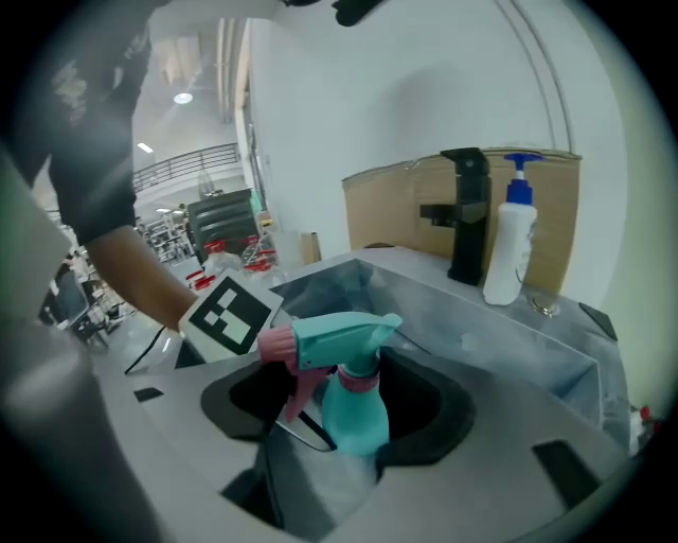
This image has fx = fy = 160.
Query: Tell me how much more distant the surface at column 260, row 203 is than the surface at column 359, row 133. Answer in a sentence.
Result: The offset in depth of the surface at column 260, row 203 relative to the surface at column 359, row 133 is 336.0 centimetres.
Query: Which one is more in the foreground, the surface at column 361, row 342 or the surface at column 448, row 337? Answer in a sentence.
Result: Between the surface at column 361, row 342 and the surface at column 448, row 337, the one that comes first in depth is the surface at column 361, row 342.
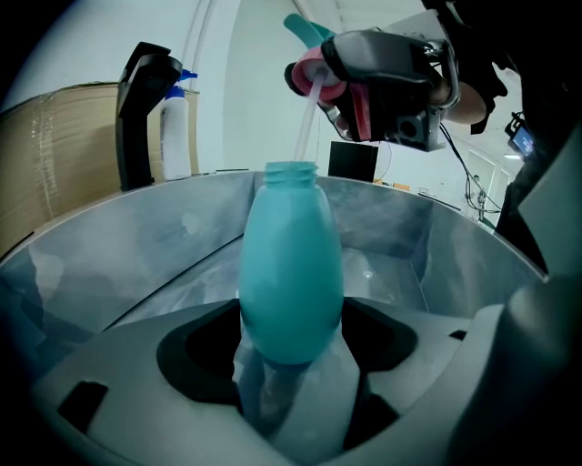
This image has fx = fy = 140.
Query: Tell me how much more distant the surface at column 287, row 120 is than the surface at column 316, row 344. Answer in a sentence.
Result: The offset in depth of the surface at column 287, row 120 relative to the surface at column 316, row 344 is 83.3 centimetres.
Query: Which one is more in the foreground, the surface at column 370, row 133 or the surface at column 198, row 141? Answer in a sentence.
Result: Between the surface at column 370, row 133 and the surface at column 198, row 141, the one that comes first in depth is the surface at column 370, row 133.
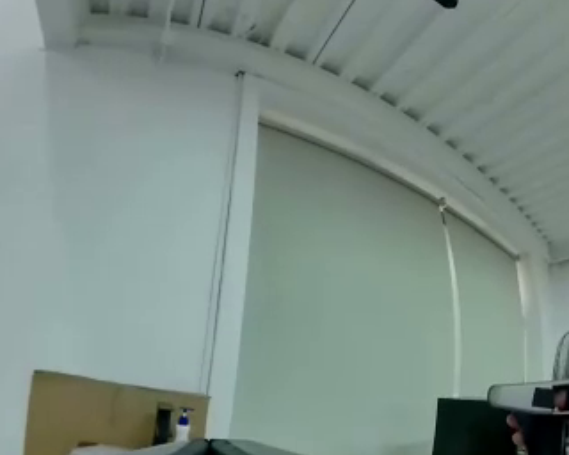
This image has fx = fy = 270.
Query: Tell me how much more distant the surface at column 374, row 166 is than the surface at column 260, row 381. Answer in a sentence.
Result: The offset in depth of the surface at column 374, row 166 relative to the surface at column 260, row 381 is 106.2 centimetres.
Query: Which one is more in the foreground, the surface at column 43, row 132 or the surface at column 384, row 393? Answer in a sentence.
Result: Between the surface at column 43, row 132 and the surface at column 384, row 393, the one that comes first in depth is the surface at column 43, row 132.
